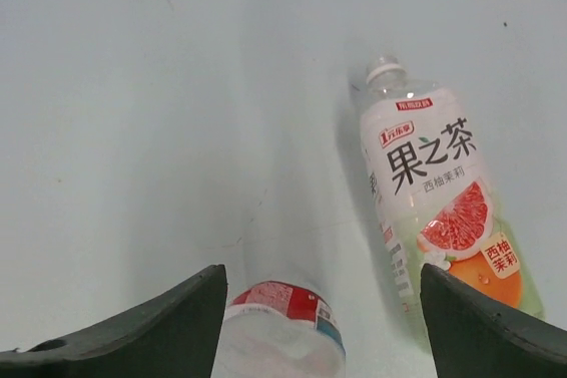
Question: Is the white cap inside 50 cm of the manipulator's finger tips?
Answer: Yep

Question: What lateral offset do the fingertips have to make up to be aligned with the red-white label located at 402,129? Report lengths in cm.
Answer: right: 5.2

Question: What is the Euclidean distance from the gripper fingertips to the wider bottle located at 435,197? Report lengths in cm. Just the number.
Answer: 12.4

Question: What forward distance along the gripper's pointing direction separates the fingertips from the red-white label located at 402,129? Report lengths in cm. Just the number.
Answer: 13.2

